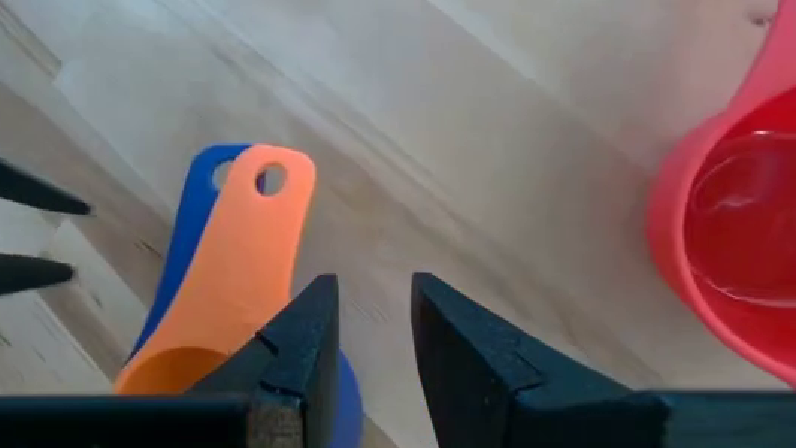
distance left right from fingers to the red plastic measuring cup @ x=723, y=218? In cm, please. right 11.1 cm
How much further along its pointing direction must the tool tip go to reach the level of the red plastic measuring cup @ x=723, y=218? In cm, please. around 4.4 cm
